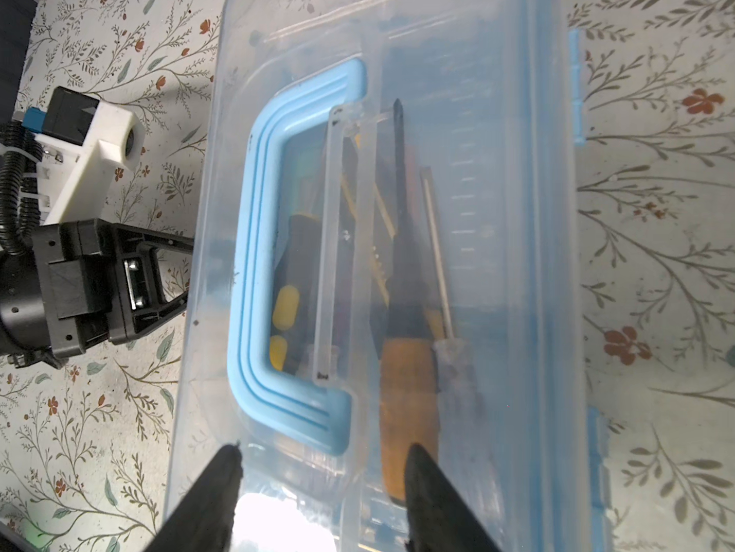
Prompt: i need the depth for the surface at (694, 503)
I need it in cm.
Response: ~18.4 cm

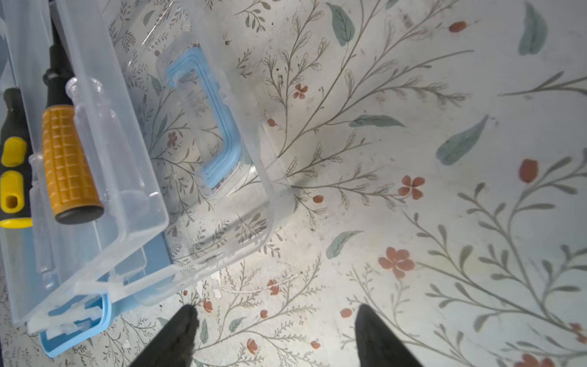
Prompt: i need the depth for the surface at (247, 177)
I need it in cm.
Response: ~21.2 cm

